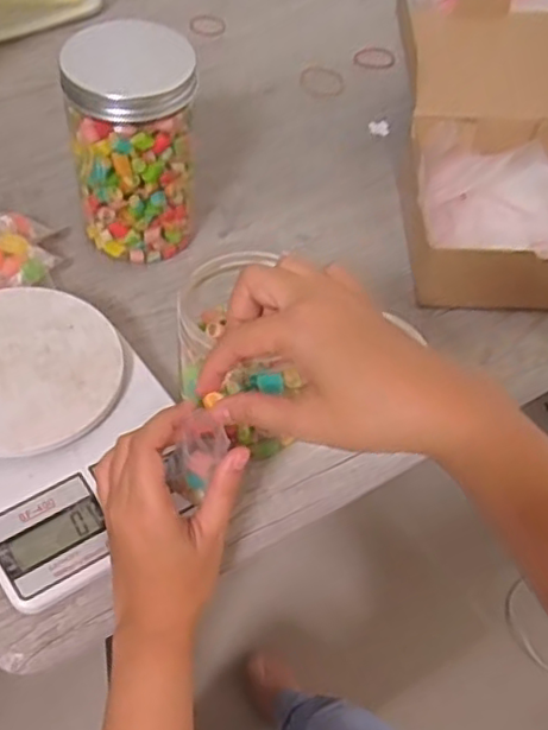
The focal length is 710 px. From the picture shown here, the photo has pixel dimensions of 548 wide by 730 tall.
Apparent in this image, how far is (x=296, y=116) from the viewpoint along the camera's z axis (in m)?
0.728

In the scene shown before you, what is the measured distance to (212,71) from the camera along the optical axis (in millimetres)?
770

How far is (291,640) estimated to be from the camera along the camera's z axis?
1163 mm

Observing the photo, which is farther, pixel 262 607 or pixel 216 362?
pixel 262 607

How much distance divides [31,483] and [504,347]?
0.350 metres

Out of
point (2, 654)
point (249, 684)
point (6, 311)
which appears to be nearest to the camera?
point (2, 654)

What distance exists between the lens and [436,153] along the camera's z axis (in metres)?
0.630

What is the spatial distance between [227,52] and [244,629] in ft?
2.651

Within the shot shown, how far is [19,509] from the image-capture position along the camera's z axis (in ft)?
1.319

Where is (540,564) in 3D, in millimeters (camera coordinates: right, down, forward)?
(119, 91, 318)

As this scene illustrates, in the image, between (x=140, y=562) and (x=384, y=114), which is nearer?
(x=140, y=562)

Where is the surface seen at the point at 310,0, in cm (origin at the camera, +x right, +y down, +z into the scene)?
(3.3, -36.7, 86.0)

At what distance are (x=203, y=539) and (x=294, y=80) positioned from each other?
53.3cm

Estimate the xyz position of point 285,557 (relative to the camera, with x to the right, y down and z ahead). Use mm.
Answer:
(20, 330, 1176)

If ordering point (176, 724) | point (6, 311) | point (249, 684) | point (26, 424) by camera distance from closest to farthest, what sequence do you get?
point (176, 724)
point (26, 424)
point (6, 311)
point (249, 684)

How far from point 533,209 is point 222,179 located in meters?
0.251

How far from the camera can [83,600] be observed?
15.26 inches

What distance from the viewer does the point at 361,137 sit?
2.354 ft

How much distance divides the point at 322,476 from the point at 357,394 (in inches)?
6.48

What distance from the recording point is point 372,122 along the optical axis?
725 millimetres

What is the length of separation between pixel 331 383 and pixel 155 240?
0.976 ft

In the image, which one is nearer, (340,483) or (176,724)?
(176,724)

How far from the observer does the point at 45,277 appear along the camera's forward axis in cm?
53.5
